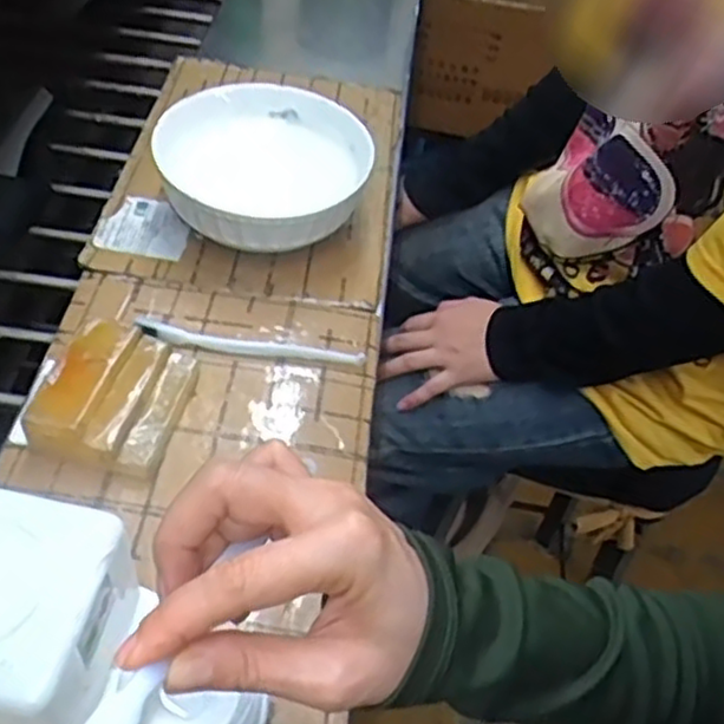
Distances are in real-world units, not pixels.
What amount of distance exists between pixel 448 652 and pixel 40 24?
1.043m

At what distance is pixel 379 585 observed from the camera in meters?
0.259

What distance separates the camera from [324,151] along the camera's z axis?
28.82 inches

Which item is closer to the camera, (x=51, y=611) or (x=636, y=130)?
(x=51, y=611)

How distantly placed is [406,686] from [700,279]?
0.415 meters

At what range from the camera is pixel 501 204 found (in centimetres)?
91.9

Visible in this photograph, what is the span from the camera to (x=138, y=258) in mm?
669

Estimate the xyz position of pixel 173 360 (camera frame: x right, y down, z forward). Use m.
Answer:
(-0.131, -0.001, 0.565)

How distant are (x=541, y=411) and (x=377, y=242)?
213 mm

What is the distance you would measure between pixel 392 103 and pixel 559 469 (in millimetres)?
422

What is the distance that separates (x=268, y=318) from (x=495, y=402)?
23.4 centimetres

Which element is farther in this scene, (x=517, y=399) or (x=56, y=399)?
(x=517, y=399)

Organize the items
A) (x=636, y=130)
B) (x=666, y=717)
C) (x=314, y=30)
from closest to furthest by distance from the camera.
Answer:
(x=666, y=717) → (x=636, y=130) → (x=314, y=30)

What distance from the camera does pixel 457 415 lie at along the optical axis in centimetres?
74.4

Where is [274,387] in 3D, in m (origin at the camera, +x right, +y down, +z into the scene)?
(-0.062, 0.019, 0.581)

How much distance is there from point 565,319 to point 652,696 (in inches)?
14.74

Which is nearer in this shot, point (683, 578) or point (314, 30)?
point (314, 30)

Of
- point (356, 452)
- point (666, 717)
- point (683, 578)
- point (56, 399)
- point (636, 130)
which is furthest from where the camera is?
point (683, 578)

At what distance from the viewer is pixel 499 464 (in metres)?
0.797

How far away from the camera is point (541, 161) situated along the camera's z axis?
924 mm

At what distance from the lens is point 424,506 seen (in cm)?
86.2

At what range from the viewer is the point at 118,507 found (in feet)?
1.639

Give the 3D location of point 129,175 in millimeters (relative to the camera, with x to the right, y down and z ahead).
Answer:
(-216, -173, 752)
